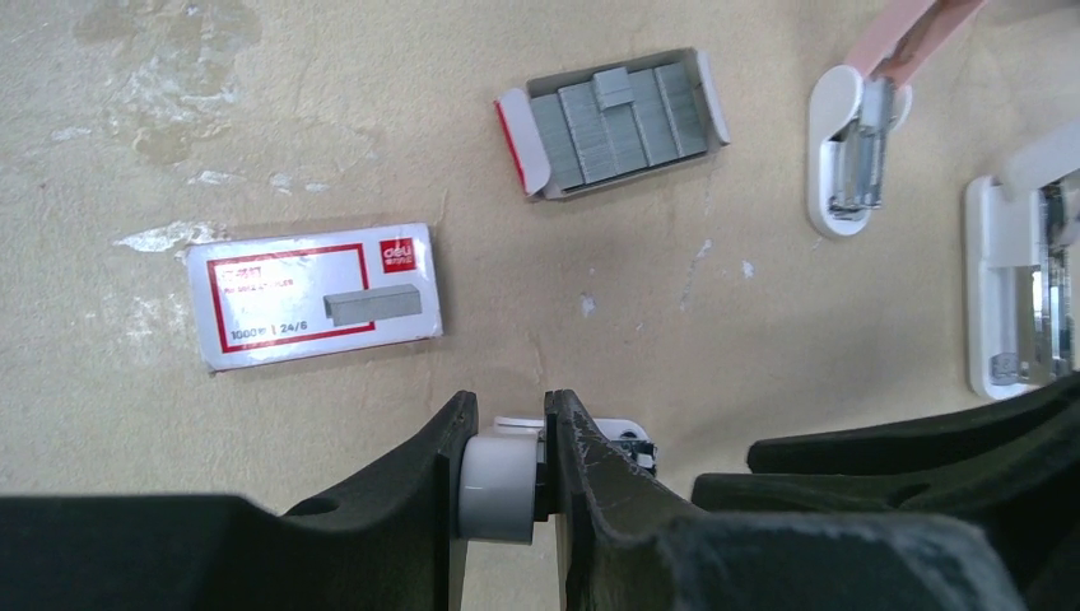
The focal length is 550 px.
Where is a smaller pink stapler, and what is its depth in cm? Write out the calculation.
Position in the image: (860, 98)
Endpoints: (823, 76), (905, 117)
Size in pixels = √((905 − 823)² + (117 − 76)²) = 92 px
Physical size ≈ 3.6 cm
Depth = focal length × physical size / size in pixels = 550 × 3.6 / 92 = 21.5 cm
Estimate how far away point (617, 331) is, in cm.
20.8
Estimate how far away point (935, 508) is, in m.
0.10
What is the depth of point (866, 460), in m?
0.15
